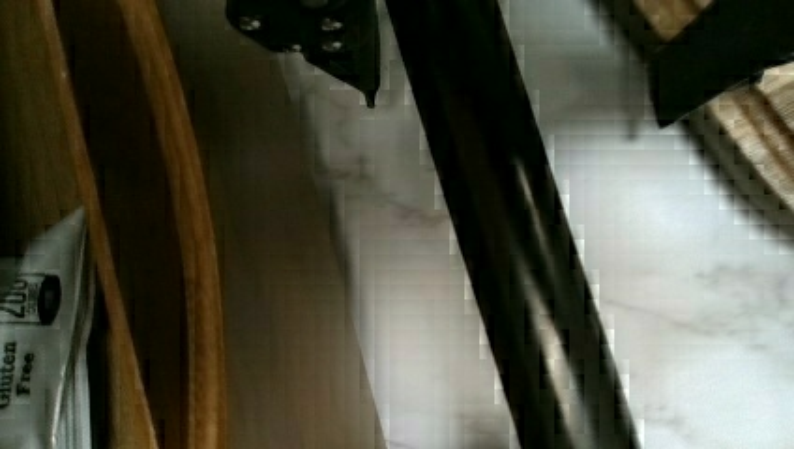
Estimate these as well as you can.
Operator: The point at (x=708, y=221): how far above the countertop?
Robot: 0.0 cm
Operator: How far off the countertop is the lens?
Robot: 19.2 cm
